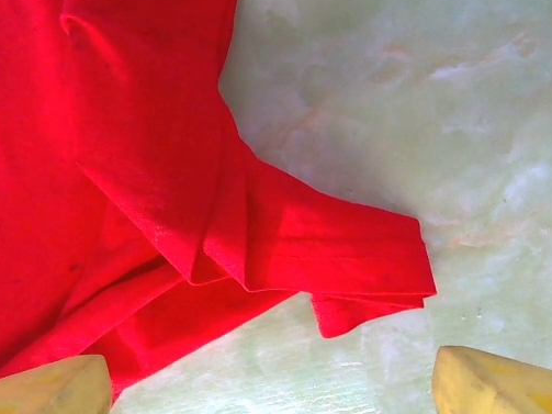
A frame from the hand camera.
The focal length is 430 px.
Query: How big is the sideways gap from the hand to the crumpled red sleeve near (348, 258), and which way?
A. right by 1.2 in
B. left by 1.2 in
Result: A
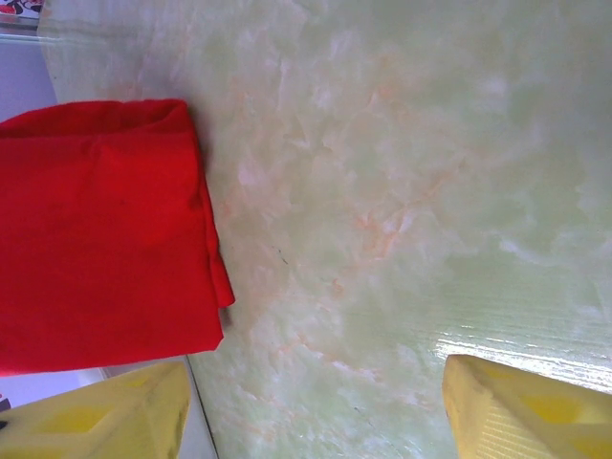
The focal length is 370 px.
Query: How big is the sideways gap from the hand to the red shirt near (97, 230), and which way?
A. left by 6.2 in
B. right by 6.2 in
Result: A
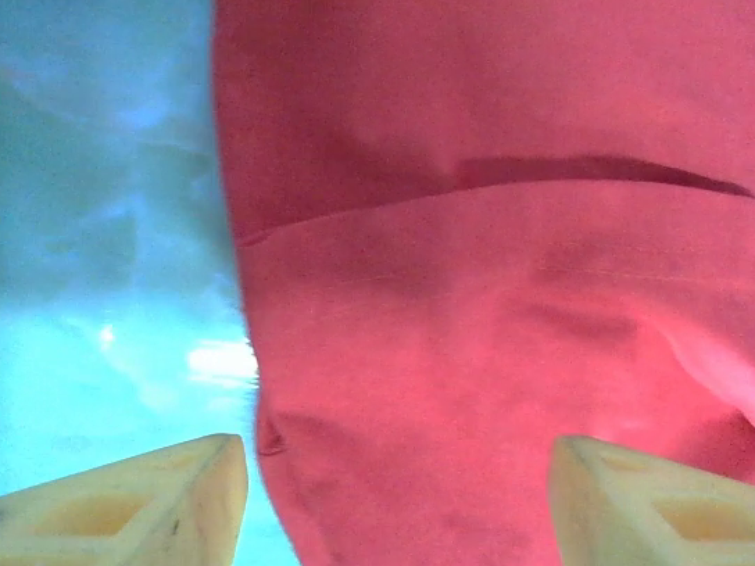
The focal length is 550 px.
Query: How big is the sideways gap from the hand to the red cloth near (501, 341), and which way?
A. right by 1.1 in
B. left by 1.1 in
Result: A
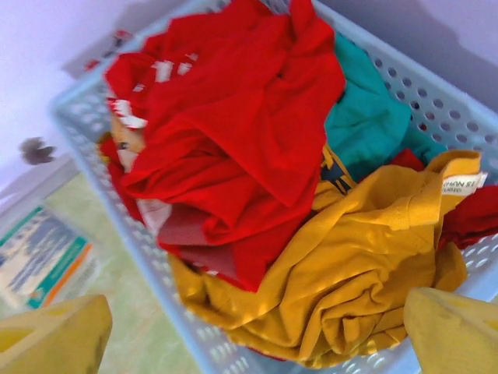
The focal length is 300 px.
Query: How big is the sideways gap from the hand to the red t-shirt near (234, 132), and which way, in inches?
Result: Left by 0.5 in.
